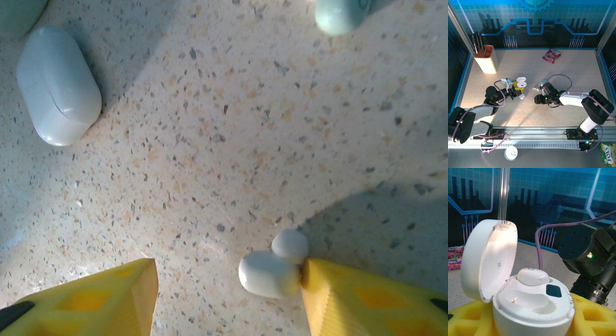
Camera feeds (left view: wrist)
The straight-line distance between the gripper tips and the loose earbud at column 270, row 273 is 0.5in.
